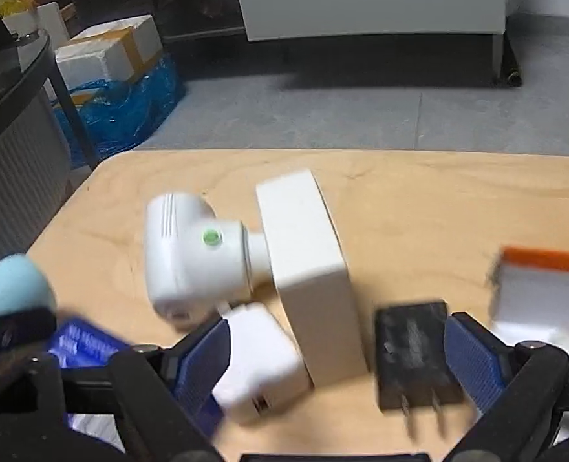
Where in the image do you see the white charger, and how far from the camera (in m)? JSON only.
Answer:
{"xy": [258, 369], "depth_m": 0.184}

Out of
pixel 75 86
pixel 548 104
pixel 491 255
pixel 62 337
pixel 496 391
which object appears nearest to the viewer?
pixel 496 391

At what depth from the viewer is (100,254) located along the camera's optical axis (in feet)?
0.982

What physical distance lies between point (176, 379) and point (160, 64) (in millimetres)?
1214

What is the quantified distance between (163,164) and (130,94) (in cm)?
82.9

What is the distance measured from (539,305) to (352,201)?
133 mm

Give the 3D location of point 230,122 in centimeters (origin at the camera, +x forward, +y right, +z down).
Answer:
(113.6, -13.2, -25.8)

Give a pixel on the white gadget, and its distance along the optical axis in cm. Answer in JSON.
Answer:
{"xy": [187, 256], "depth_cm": 21.8}

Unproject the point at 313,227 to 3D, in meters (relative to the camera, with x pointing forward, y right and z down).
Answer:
(0.168, 0.010, -0.001)

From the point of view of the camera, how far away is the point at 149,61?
1.151 metres

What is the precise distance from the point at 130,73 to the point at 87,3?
0.337 meters

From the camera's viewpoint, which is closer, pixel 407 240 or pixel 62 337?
pixel 62 337

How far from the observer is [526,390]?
0.073m

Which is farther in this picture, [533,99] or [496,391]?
[533,99]

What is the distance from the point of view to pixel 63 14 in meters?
1.176

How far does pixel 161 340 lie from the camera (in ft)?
0.781

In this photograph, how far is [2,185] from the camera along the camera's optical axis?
0.504 m

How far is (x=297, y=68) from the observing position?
128.2cm

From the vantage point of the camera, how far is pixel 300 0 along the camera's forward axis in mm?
940

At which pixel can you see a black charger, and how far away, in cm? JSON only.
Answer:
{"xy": [413, 353], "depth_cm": 18.1}

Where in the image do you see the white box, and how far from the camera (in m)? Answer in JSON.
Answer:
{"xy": [316, 279], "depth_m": 0.154}
